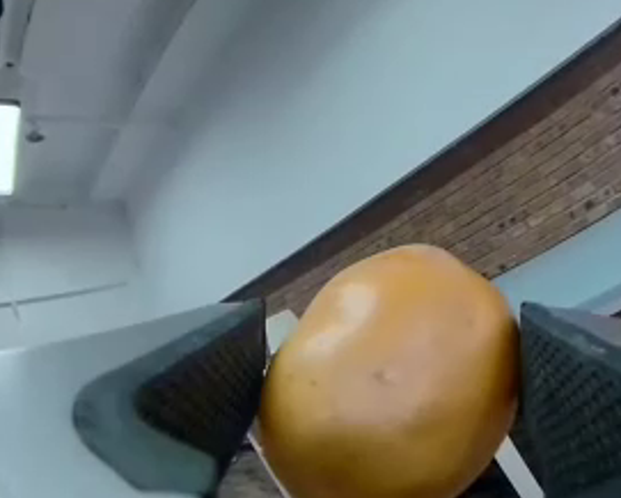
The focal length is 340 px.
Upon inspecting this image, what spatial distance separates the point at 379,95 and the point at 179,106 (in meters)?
2.089

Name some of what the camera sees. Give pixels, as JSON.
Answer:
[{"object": "food", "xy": [390, 382]}]

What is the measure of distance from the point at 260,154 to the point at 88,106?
1.677 metres

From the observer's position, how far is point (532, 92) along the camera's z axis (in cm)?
125.1

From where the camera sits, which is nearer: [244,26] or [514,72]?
[514,72]

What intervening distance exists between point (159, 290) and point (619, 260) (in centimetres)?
396.5

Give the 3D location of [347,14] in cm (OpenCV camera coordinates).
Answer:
(16.6, -131.7, 166.6)

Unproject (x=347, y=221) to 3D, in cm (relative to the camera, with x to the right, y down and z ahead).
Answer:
(22.0, -16.3, 213.4)

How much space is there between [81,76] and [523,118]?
2.696 metres

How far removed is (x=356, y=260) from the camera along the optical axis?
7.054 ft

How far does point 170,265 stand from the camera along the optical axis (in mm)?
3540

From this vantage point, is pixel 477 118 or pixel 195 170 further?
pixel 195 170

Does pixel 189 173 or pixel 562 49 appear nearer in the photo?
pixel 562 49

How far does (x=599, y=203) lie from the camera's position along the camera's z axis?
3.899 ft

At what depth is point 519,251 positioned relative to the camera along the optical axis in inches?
58.54

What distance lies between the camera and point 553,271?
3.498ft

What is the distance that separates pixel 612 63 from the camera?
973mm

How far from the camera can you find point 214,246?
2.937 m
